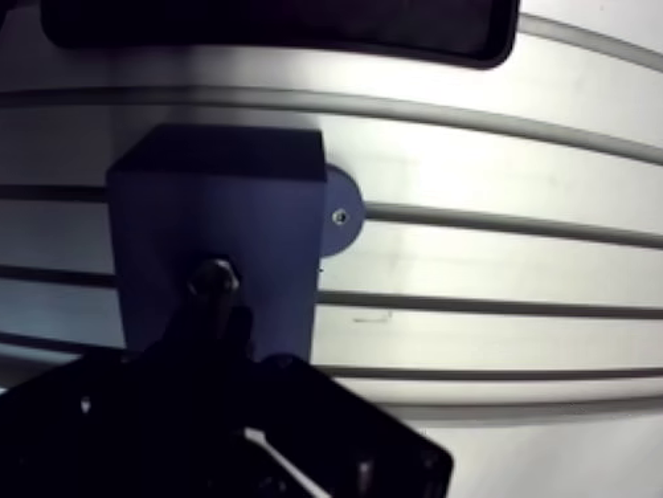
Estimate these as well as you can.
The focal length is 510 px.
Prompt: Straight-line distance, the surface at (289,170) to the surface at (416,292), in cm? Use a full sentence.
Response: From the surface at (289,170) to the surface at (416,292) it is 12.0 cm.

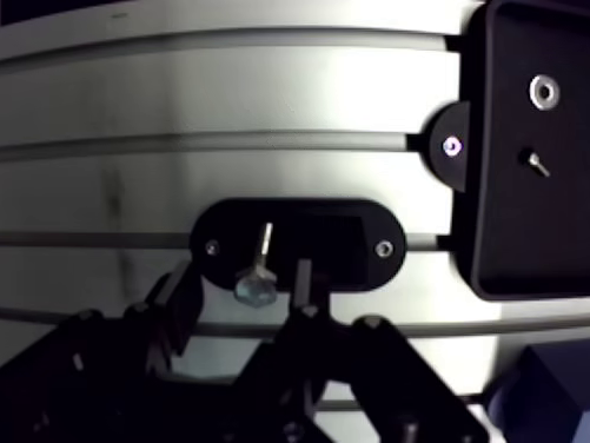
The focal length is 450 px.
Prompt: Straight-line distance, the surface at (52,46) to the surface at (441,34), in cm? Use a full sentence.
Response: From the surface at (52,46) to the surface at (441,34) it is 20.1 cm.

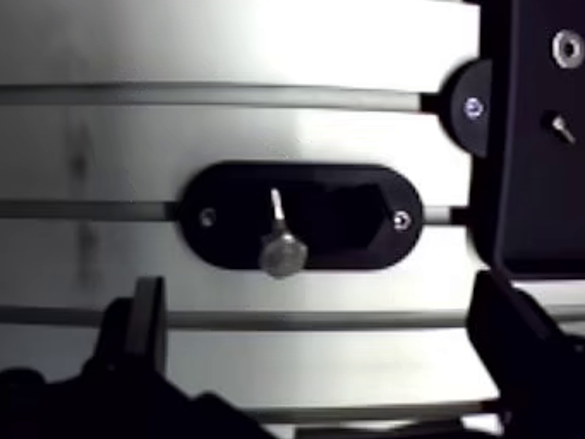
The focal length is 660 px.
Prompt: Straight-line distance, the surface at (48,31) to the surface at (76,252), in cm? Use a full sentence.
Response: From the surface at (48,31) to the surface at (76,252) it is 9.6 cm.

